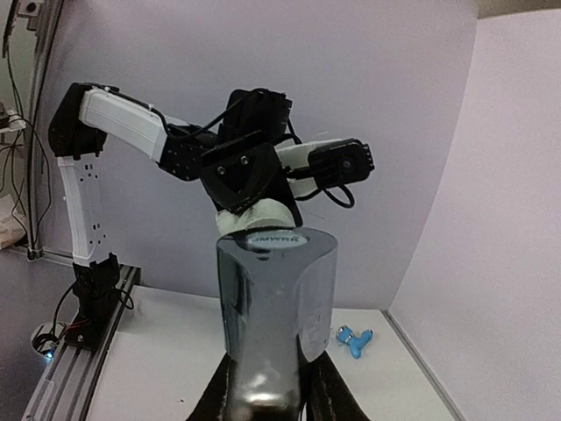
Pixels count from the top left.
- How far away from the viewer does the surface at (x=385, y=189) sit?
- That's 0.738 metres.
- in the picture how much farther away the surface at (x=499, y=194) is than the surface at (x=525, y=276)
- I'd say 0.104 metres.
- Looking at this photo, what's the depth of the surface at (x=292, y=194)?
- Somewhere near 0.286 metres.
- Which one is closer up, the surface at (x=173, y=246) or the surface at (x=500, y=317)?
- The surface at (x=500, y=317) sits closer.
- Work out how far the surface at (x=385, y=189) is from the surface at (x=292, y=194).
- About 0.526 metres, straight-line.
- Less than 0.8 metres from the camera: is that where the surface at (x=36, y=287) is? True or false?
- true
- Can you measure the surface at (x=525, y=276) to the surface at (x=500, y=317)?
- About 0.101 metres apart.
